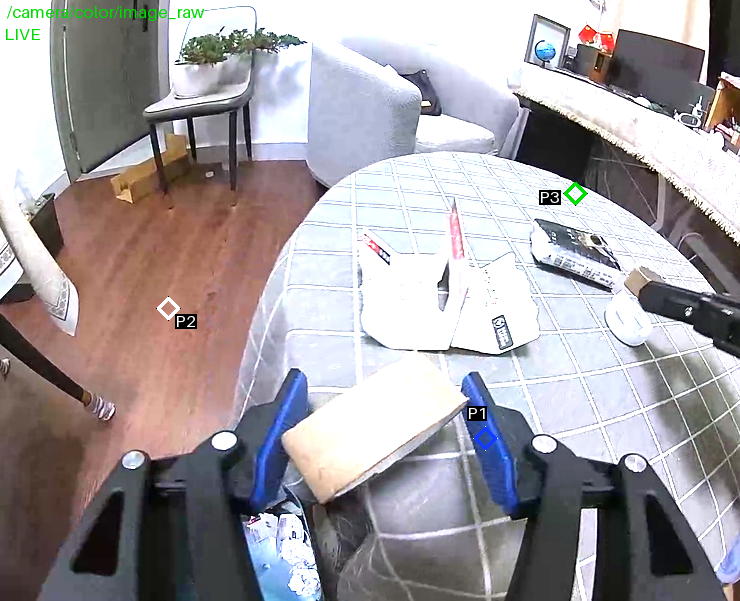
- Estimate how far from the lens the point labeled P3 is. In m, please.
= 0.360
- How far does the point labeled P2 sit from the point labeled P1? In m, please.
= 0.945
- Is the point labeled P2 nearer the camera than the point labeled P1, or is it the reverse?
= point labeled P1
